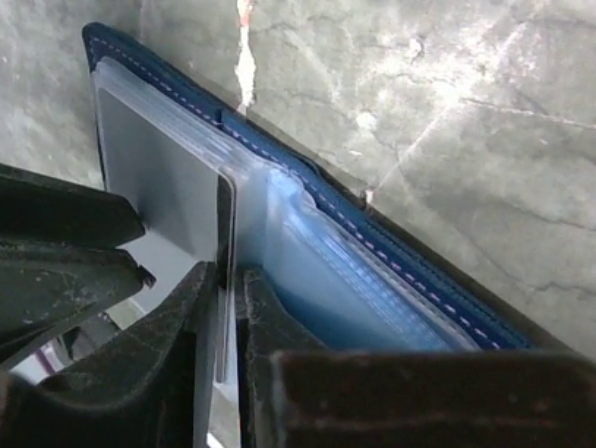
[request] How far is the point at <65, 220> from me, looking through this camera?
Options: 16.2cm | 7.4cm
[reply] 16.2cm
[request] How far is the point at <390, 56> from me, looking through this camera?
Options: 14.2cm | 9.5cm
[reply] 9.5cm
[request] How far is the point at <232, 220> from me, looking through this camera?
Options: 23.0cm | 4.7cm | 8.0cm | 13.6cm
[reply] 13.6cm
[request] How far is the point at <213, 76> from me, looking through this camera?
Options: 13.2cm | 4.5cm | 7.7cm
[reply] 13.2cm
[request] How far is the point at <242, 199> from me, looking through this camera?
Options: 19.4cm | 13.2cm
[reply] 13.2cm
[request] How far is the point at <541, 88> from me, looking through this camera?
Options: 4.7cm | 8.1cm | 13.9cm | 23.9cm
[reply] 8.1cm
